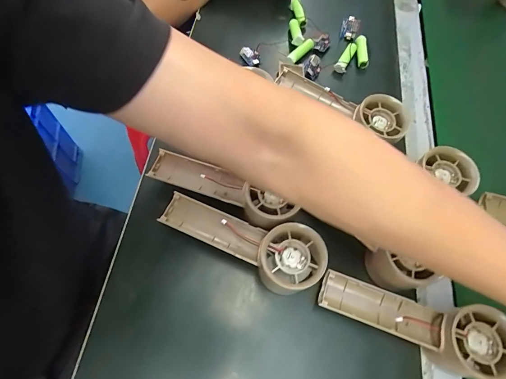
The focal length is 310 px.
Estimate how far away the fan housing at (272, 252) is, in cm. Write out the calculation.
Endpoints: (174, 191), (319, 280)
Actual size ≈ 15.7 cm
Apparent size = sqrt((319 - 174)^2 + (280 - 191)^2) = 170 px
Depth = focal length * actual size / apparent size = 310 * 15.7 / 170 = 28.6 cm
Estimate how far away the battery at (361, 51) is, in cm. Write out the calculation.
Endpoints: (360, 34), (363, 69)
Actual size ≈ 4.8 cm
Apparent size = sqrt((363 - 360)^2 + (69 - 34)^2) = 35 px
Depth = focal length * actual size / apparent size = 310 * 4.8 / 35 = 42.5 cm
